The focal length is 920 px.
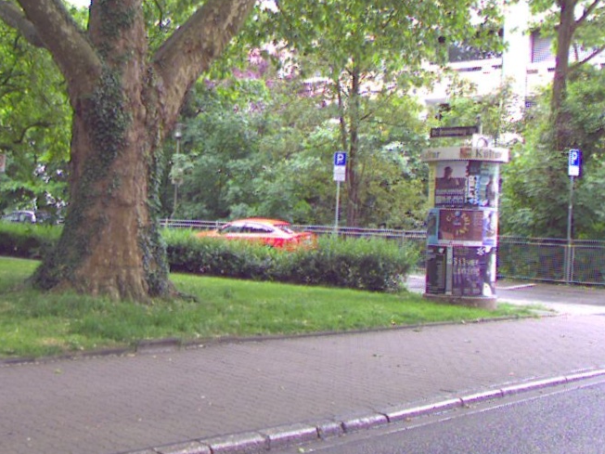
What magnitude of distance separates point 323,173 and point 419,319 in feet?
69.2

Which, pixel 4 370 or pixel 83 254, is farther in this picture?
pixel 83 254

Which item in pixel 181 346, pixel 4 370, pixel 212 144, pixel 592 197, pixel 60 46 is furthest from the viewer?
pixel 212 144

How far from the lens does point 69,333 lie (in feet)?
31.4

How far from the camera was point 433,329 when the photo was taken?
1391cm

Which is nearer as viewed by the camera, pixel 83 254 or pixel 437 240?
pixel 83 254

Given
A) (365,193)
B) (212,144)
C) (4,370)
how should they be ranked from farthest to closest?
1. (212,144)
2. (365,193)
3. (4,370)

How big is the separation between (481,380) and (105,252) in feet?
16.0

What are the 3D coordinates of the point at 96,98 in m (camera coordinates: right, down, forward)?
(-2.64, -1.59, 11.65)

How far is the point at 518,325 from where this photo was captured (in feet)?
49.7

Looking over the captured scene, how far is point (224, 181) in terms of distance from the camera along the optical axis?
3666cm

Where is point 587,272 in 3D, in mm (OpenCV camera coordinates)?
(8407, 1358, 30879)

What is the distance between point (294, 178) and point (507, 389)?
24819 mm

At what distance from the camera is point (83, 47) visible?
37.4 ft

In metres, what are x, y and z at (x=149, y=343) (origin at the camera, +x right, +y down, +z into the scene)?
(-1.65, 1.21, 9.88)

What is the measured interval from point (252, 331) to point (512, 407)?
11.1ft

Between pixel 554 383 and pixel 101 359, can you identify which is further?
pixel 554 383

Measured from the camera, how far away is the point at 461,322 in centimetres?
1494

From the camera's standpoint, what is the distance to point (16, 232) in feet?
90.5

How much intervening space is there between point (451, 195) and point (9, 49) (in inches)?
529

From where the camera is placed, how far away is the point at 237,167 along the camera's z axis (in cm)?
3483

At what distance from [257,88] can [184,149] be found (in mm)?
4909

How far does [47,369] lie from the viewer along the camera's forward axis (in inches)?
326
